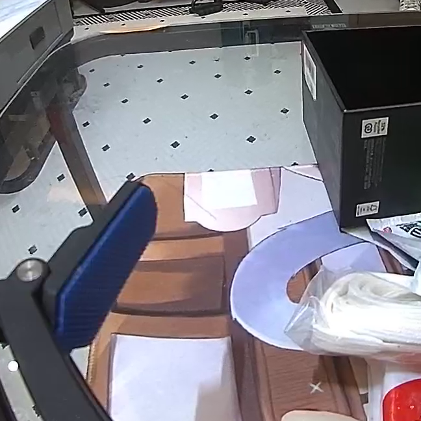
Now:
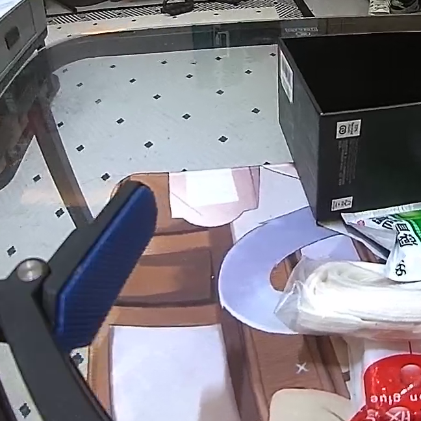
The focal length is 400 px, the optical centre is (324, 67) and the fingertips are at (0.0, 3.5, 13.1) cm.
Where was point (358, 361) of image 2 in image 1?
[377, 383]
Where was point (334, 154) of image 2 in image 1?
[359, 155]
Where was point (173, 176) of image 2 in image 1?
[189, 177]
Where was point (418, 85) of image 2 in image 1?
out of view
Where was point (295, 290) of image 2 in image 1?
[311, 305]
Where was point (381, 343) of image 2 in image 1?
[404, 366]
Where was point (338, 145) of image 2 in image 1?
[363, 145]
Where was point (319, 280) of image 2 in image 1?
[338, 296]
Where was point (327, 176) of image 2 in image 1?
[351, 178]
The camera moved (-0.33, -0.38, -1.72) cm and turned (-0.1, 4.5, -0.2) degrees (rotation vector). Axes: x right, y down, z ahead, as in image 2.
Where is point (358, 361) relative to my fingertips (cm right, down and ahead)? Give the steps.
Same point in image 1: (377, 383)
Lens distortion: too large to triangulate
Depth ≈ 13.8 cm
Right of the camera ≈ 1.4 cm
Down from the camera ≈ 12.7 cm
From the fingertips = (right, down, depth) - fingertips = (1.4, 12.7, 13.8) - (0.0, 3.5, 13.1) = (1.4, 9.2, 0.7) cm
Would the fingertips close on that exact spot? no
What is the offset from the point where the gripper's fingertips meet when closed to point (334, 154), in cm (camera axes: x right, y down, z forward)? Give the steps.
Same point in image 1: (359, 155)
Lens distortion: small
With the camera's turn undone = (359, 155) rotated by (0.1, -4.5, 0.2) degrees = (327, 154)
Disparity in x = 327 - 334 = -7 px, too small to triangulate
Depth ≈ 20.3 cm
Right of the camera = (x - centre x) · depth / focal length = (334 - 324) · 20.3 / 400 = 0.5 cm
Down from the camera = (y - centre y) · depth / focal length = (154 - 67) · 20.3 / 400 = 4.4 cm
From the fingertips = (right, down, depth) - fingertips = (0.5, 4.4, 20.3) - (0.0, 3.5, 13.1) = (0.5, 0.9, 7.2) cm
Would the fingertips close on that exact spot? no
